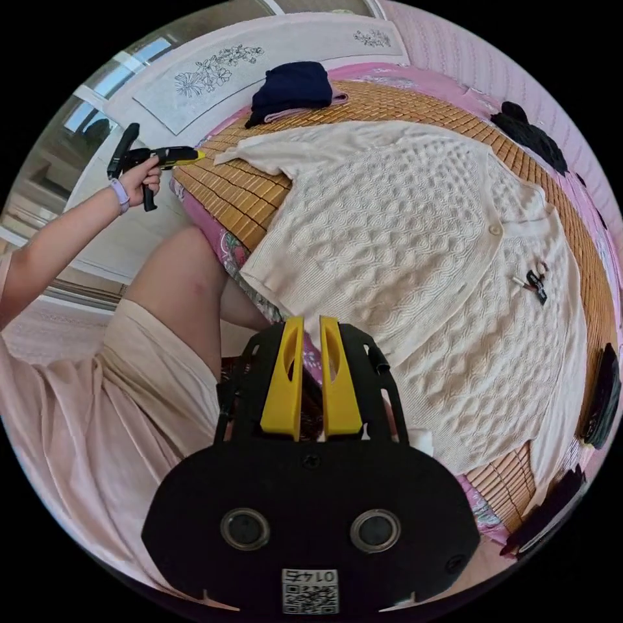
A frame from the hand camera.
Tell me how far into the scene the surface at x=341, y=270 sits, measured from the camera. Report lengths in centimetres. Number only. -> 17.3
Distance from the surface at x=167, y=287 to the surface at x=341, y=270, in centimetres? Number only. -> 23.9
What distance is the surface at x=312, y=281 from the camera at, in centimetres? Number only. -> 17.8
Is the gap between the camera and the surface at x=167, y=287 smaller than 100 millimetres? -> no
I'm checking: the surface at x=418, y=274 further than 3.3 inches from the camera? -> yes
